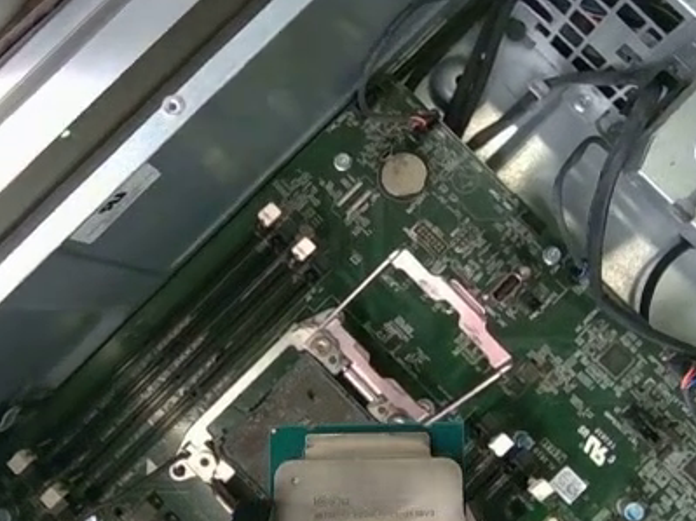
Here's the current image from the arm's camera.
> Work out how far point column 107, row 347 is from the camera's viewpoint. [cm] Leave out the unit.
30.2
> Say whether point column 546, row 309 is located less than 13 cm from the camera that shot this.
No.
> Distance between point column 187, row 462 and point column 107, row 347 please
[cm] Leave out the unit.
6.2
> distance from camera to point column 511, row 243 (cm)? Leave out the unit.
30.7
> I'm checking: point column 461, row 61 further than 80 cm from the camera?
No.
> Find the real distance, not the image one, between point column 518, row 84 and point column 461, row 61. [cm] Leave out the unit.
2.9
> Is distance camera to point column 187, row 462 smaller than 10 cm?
No.
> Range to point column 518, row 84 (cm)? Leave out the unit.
33.0
